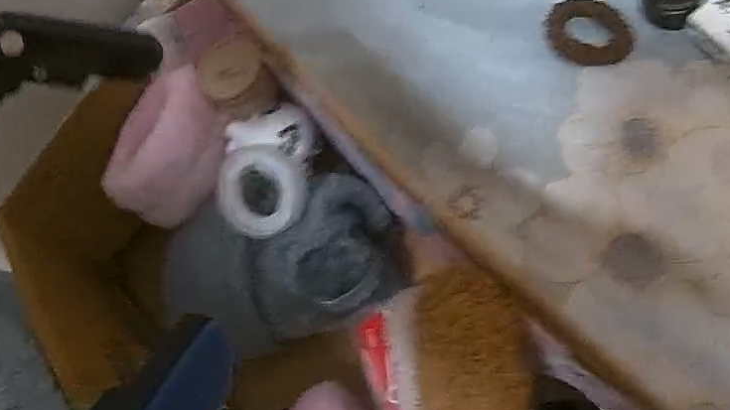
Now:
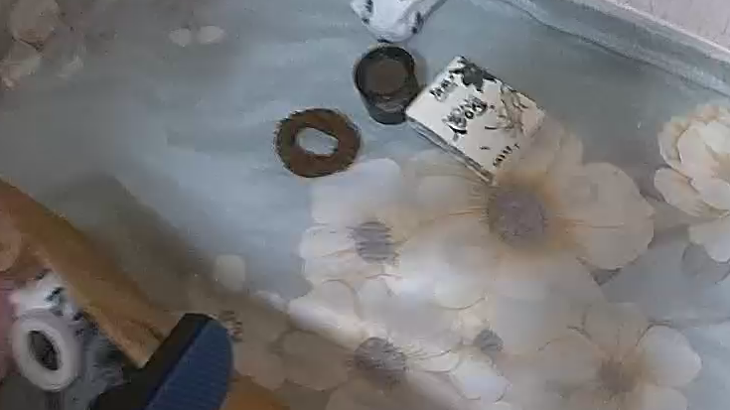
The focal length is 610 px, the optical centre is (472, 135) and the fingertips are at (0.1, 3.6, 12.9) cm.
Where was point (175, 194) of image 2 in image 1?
[423, 60]
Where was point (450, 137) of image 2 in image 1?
out of view
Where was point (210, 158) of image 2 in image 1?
[466, 31]
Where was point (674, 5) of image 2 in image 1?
out of view
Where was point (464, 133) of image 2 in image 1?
out of view
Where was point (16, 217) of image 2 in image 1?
[261, 42]
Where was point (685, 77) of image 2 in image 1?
out of view
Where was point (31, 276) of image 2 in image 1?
[259, 109]
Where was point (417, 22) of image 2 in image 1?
out of view
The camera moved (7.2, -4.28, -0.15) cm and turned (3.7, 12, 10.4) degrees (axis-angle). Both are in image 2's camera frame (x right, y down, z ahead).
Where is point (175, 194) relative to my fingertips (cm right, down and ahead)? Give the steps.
Match in image 1: (423, 60)
Lens distortion: too large to triangulate
Estimated depth ≈ 32.5 cm
Right of the camera ≈ -17.4 cm
Down from the camera ≈ 3.4 cm
From the fingertips = (right, down, depth) - fingertips = (-17.4, 3.4, 32.5) - (0.1, 3.6, 12.9) = (-17.5, -0.2, 19.6) cm
Is that point where the fingertips would close? no
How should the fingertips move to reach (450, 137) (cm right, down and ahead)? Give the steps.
Match in image 1: out of view, so can't triangulate
Estimated depth ≈ 31.0 cm
Right of the camera = (x - centre x) * depth / focal length = (450 - 472) * 31.0 / 610 = -1.1 cm
Down from the camera = (y - centre y) * depth / focal length = (137 - 135) * 31.0 / 610 = 0.1 cm
From the fingertips = (right, down, depth) - fingertips = (-1.1, 0.1, 31.0) - (0.1, 3.6, 12.9) = (-1.2, -3.5, 18.1) cm
Is that point where the fingertips would close? no
